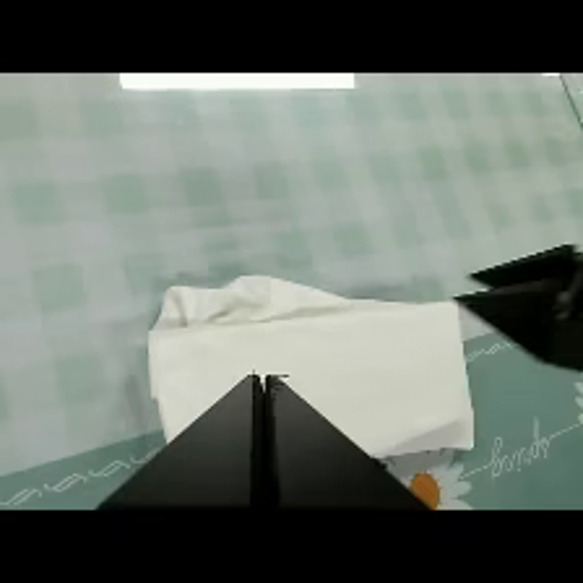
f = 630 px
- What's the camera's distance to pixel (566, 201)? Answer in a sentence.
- It's 85.7 cm away.
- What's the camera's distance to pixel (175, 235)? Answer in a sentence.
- It's 58.6 cm away.
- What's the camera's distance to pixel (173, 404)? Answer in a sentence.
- It's 54.0 cm away.
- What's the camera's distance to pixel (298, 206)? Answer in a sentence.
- It's 65.9 cm away.
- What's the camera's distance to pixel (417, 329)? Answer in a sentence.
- It's 66.0 cm away.
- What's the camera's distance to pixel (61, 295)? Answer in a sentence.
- It's 52.3 cm away.
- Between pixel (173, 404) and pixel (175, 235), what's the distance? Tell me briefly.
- 15.8 cm
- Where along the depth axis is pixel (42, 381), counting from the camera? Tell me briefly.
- 49.8 cm, roughly.
